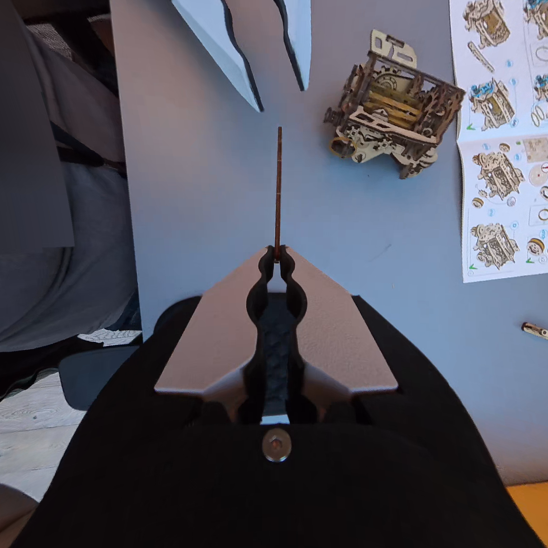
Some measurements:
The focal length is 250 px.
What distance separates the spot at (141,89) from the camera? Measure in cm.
24 centimeters
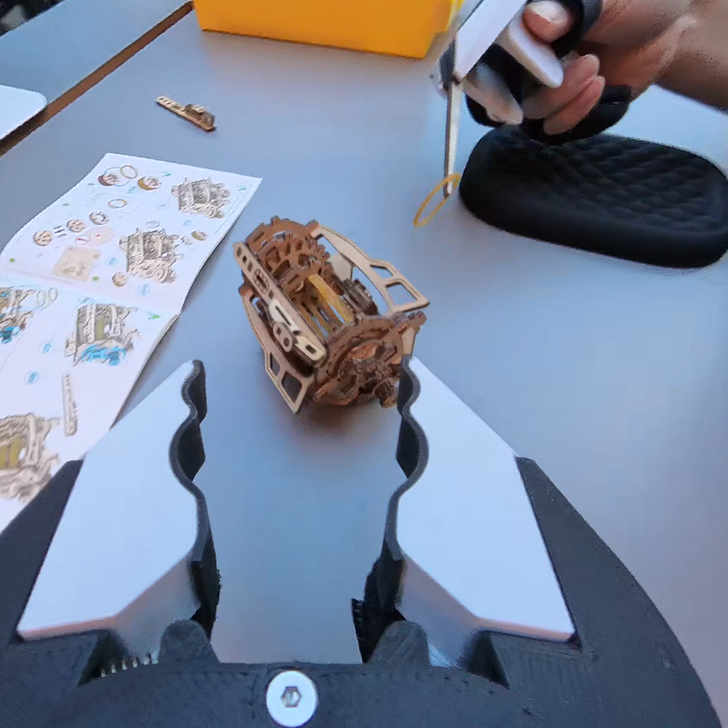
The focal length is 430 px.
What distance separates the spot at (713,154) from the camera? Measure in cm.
42 centimeters
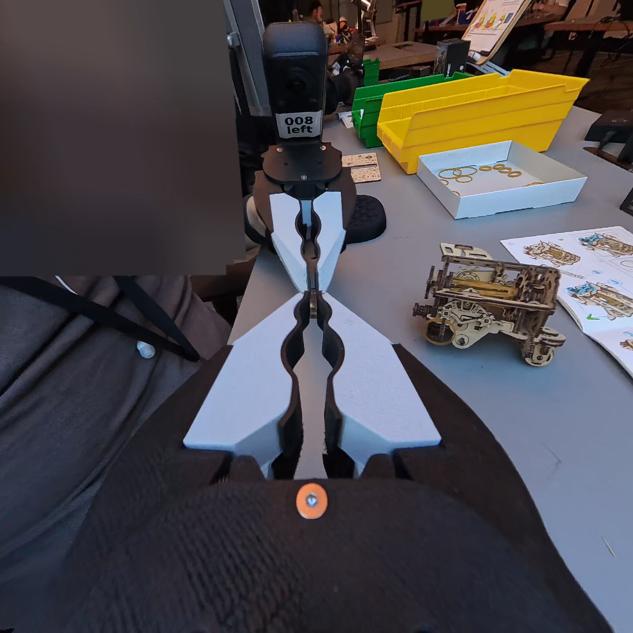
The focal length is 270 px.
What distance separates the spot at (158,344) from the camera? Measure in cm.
25 centimeters
